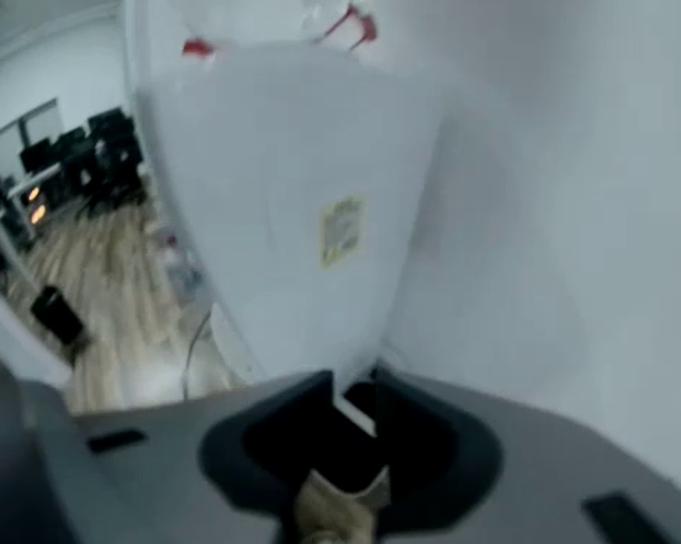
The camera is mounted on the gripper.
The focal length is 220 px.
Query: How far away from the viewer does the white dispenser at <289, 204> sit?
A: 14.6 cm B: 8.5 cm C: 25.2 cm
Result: A
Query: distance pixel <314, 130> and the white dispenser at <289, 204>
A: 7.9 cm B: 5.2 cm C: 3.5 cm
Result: B
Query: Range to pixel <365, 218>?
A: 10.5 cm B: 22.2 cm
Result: B
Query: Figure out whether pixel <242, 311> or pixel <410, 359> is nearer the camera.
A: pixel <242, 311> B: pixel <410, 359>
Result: A
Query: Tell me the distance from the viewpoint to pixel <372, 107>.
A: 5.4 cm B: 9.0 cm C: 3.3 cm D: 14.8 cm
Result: D
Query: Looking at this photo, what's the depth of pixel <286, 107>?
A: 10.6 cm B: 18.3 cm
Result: A
